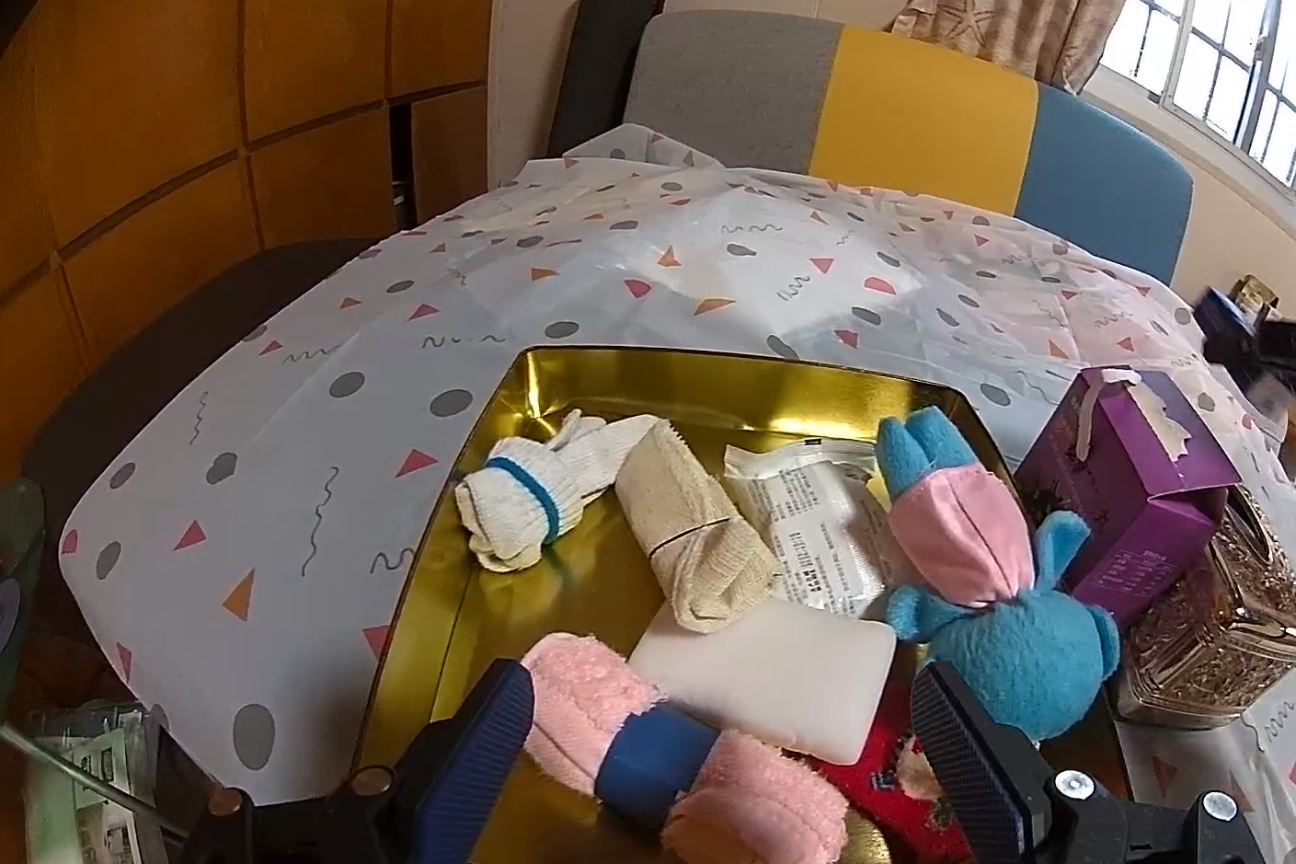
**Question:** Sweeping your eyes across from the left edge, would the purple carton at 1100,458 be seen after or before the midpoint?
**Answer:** After.

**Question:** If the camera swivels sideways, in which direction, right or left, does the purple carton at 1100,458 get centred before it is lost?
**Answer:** Right.

